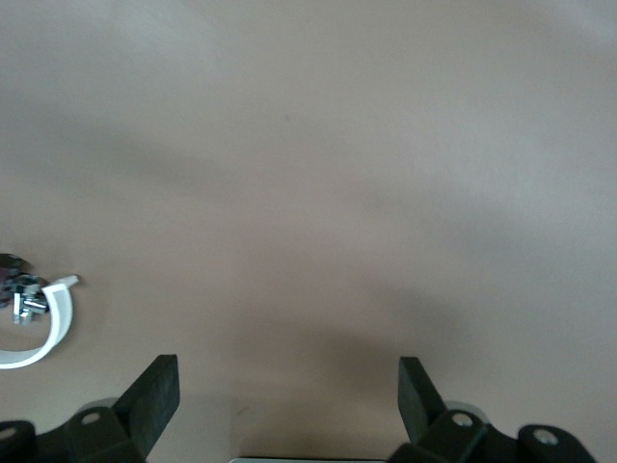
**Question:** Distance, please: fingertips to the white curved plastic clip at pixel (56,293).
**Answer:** about 37.9 cm

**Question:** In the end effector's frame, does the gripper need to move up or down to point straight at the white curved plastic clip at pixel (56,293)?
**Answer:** down

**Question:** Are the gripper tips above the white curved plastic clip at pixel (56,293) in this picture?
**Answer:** no

